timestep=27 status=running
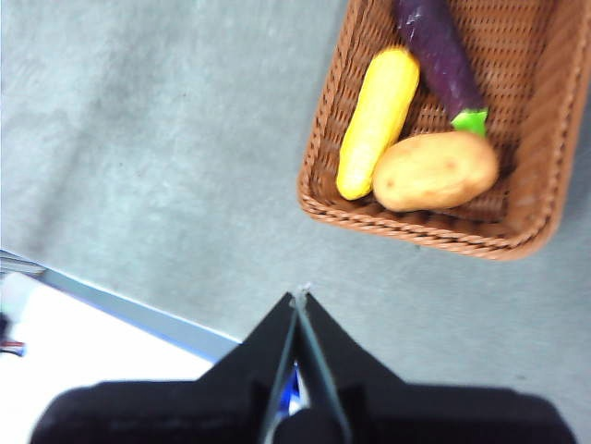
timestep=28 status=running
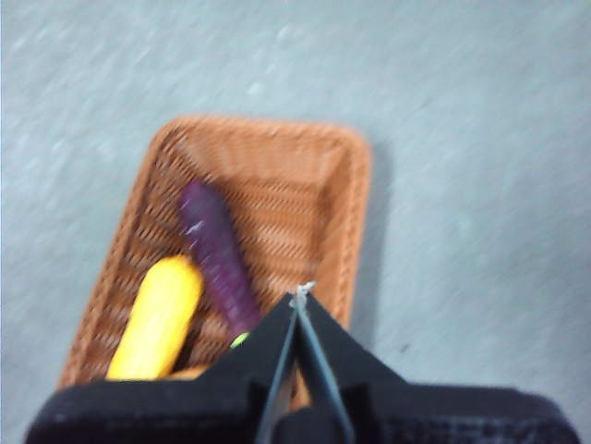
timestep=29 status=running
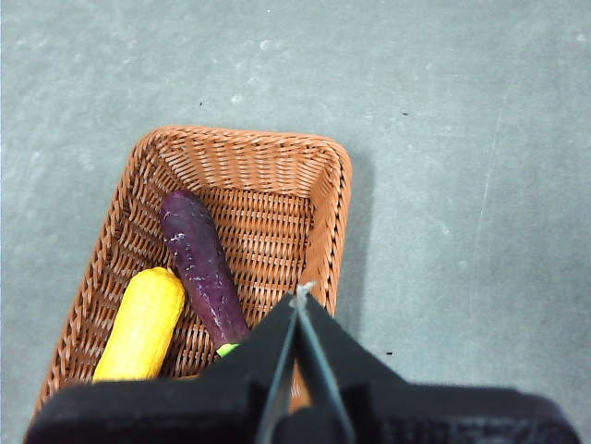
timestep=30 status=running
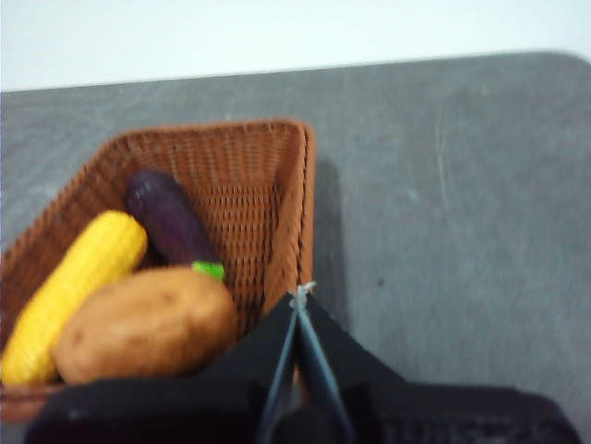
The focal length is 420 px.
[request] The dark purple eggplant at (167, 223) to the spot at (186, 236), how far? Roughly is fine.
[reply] 2 cm
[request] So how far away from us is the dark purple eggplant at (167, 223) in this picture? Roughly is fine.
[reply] 29 cm
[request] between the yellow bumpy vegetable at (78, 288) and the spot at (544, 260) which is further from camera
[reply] the spot at (544, 260)
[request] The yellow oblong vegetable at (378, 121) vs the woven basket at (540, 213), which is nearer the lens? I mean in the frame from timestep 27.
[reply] the woven basket
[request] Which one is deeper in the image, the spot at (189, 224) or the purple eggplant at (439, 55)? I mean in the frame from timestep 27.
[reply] the spot at (189, 224)
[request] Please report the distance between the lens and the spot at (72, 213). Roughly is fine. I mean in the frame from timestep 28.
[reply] 42 cm
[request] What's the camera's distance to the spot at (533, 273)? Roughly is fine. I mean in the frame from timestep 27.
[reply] 32 cm
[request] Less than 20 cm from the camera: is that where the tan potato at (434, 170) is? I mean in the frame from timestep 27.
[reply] no
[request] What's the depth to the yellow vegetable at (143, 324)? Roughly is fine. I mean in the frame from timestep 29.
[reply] 31 cm
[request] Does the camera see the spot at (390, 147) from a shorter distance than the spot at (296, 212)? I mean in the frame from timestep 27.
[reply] yes
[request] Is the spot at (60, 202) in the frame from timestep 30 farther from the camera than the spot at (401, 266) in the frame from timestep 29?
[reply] no
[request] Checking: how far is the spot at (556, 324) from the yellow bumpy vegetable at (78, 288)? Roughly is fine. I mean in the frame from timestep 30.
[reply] 29 cm
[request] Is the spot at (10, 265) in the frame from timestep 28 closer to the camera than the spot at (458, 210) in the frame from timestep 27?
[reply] no
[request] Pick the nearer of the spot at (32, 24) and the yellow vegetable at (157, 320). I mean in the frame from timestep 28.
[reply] the yellow vegetable at (157, 320)
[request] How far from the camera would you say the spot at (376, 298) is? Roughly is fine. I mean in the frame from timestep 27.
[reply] 37 cm
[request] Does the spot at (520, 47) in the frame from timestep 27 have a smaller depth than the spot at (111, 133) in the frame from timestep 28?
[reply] yes
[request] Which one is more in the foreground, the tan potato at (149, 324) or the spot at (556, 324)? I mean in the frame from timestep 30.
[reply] the tan potato at (149, 324)
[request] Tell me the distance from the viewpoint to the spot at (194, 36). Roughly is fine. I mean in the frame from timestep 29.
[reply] 51 cm
